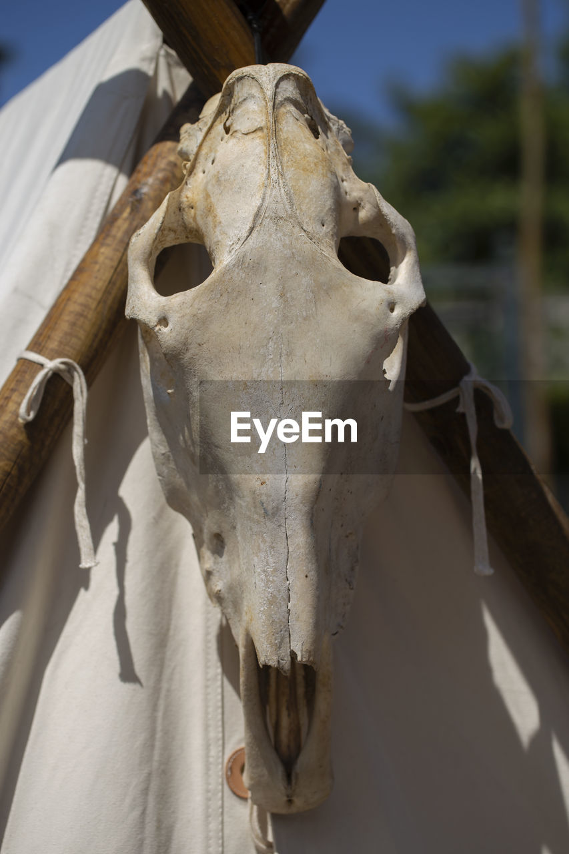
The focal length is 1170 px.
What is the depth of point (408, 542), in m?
1.008
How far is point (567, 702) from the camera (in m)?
1.012
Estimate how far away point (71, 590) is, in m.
0.919
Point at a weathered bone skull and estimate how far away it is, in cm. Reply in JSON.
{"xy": [295, 347], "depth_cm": 75.5}
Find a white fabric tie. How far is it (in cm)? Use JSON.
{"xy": [78, 436], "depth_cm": 88.4}
